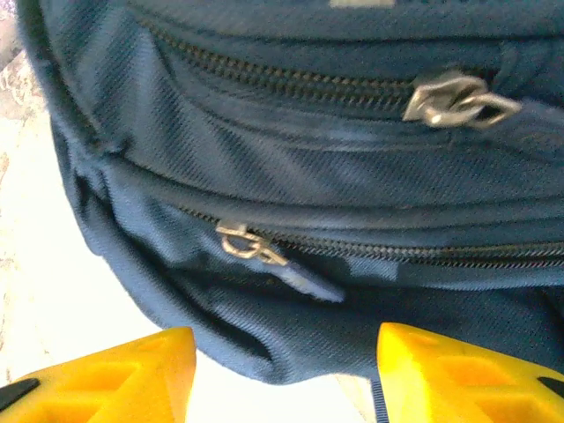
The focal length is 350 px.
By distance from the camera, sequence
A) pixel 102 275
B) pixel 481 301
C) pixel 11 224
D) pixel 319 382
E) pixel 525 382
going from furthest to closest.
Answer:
pixel 11 224 → pixel 102 275 → pixel 319 382 → pixel 481 301 → pixel 525 382

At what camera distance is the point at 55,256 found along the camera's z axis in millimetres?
318

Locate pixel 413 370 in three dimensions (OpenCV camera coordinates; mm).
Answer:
(27, 32, 70)

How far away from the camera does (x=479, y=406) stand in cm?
5.7

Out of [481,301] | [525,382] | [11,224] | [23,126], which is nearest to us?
[525,382]

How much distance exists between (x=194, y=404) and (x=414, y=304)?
0.591 ft

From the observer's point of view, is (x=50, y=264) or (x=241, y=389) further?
(x=50, y=264)

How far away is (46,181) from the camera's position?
14.12 inches

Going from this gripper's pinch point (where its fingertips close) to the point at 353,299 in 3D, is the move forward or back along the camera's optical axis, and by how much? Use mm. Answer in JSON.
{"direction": "forward", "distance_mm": 29}

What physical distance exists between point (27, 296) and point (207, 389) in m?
0.206

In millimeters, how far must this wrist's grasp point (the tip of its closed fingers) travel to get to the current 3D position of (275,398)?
144

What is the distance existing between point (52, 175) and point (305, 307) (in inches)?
13.82

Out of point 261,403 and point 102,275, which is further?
point 102,275

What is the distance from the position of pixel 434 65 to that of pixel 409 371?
0.075m

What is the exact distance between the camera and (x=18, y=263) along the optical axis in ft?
1.088

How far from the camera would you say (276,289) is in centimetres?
12.7

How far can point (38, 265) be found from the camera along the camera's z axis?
1.053 feet

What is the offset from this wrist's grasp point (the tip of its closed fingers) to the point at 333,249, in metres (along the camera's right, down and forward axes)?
(0.015, -0.023, 0.019)

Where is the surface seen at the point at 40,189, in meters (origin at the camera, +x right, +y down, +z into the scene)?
(-0.255, -0.023, 0.358)

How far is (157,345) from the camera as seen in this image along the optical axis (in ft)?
0.259

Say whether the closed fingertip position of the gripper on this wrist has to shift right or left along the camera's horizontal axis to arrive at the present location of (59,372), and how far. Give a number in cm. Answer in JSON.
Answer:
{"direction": "left", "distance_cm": 4.6}

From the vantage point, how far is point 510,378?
6.3 cm

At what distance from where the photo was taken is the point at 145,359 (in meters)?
0.072

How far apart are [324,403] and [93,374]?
0.167 metres

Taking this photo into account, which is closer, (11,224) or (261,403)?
(261,403)

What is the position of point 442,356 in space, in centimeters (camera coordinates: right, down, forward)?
(3.4, 3.0, 7.2)
